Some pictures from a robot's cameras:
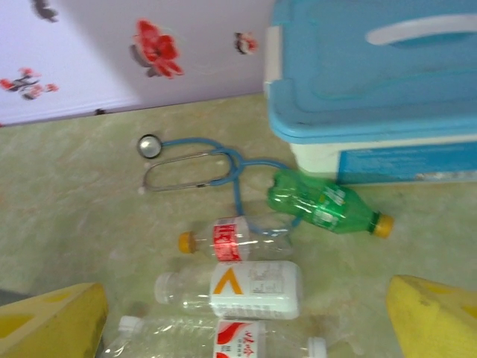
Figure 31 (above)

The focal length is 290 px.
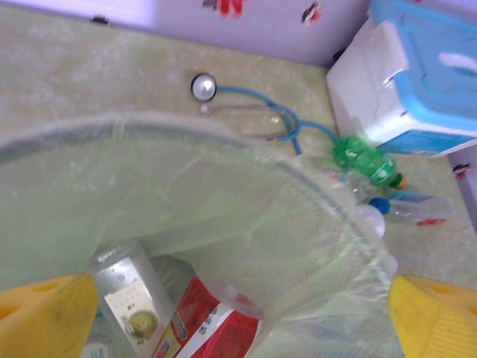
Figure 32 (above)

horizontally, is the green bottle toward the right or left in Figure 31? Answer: right
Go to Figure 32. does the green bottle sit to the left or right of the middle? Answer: right
